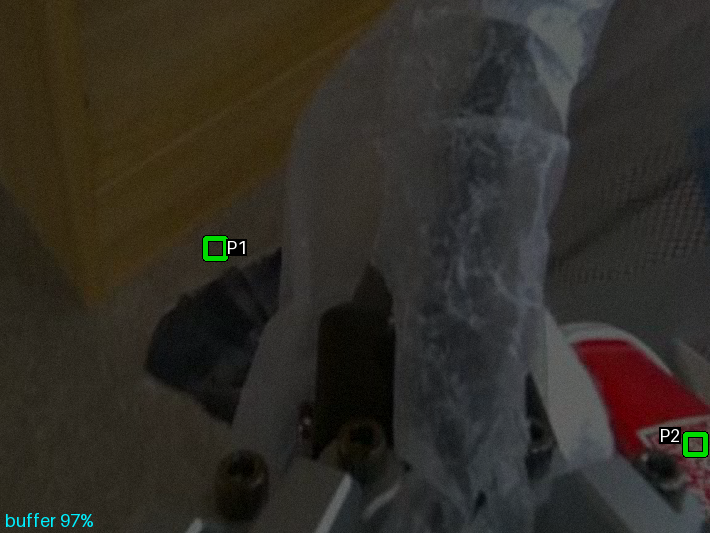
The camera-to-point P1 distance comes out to 0.548 meters.
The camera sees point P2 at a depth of 0.175 meters.
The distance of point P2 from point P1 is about 0.441 meters.
